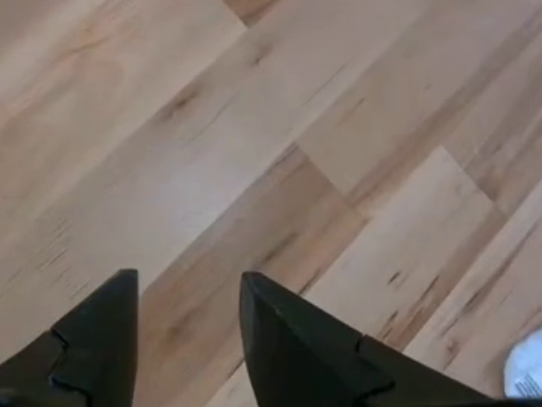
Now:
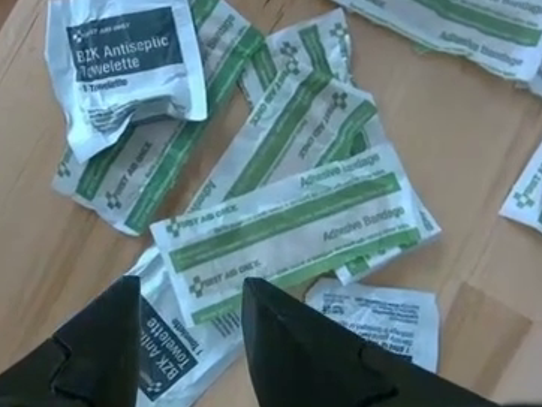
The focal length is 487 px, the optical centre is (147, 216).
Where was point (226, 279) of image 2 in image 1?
out of view
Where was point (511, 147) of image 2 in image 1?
out of view
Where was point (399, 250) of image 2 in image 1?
out of view
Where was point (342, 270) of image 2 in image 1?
out of view
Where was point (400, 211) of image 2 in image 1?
out of view
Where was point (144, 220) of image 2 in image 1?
out of view
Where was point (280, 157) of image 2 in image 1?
out of view
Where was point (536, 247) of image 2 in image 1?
out of view
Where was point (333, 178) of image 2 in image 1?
out of view
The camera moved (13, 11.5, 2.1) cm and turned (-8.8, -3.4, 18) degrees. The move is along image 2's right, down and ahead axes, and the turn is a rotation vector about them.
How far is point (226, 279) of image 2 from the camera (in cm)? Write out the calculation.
In image 1: out of view, so can't triangulate
Depth by eye: about 15.9 cm
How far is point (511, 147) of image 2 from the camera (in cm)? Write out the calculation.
In image 1: out of view, so can't triangulate
Depth by eye: about 17.4 cm
